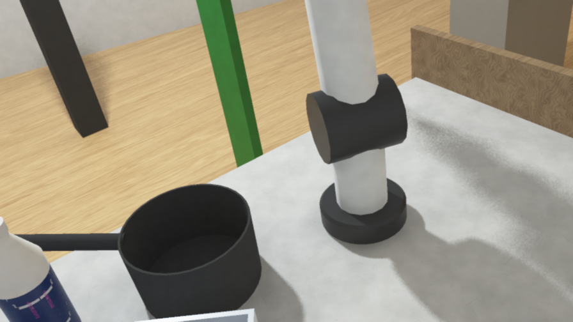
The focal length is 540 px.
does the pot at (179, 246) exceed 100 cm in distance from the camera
no
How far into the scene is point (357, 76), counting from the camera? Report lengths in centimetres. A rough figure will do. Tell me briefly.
The depth is 64 cm.
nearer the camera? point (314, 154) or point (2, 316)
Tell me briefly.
That's point (2, 316).
